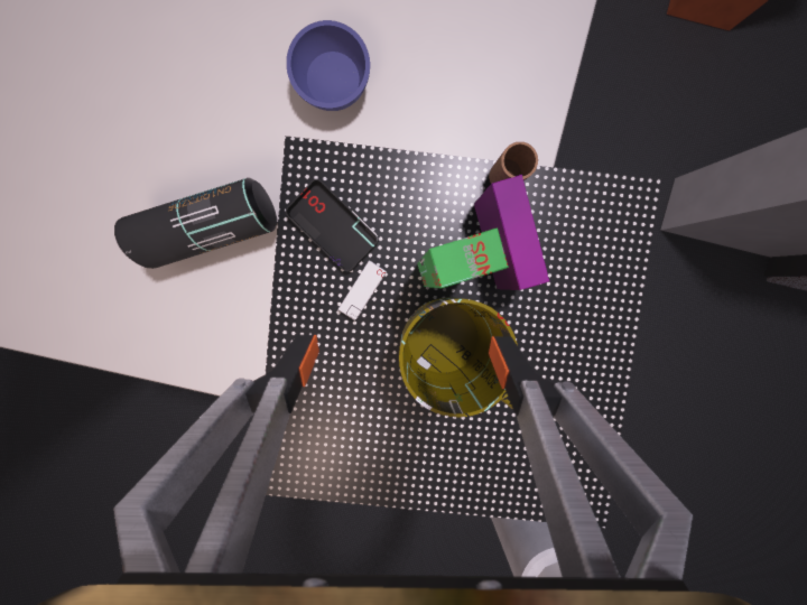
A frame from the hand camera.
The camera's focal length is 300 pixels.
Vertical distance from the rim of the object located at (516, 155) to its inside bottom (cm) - 3.4 cm
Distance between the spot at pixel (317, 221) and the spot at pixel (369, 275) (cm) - 8.1 cm
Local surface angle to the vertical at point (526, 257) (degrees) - 90 deg
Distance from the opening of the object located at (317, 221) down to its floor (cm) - 0.9 cm
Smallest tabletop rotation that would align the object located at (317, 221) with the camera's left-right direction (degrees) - 44 deg
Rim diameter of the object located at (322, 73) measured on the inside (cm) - 7.2 cm
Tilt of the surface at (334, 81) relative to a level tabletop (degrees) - 0 deg
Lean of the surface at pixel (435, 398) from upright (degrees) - 1 deg
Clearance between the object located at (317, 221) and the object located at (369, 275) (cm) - 0.7 cm
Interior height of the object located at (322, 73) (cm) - 2.1 cm
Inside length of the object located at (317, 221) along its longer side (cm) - 9.0 cm
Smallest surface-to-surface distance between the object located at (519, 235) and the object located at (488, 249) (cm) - 3.0 cm
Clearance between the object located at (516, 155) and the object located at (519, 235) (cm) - 0.5 cm
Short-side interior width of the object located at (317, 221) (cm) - 4.9 cm
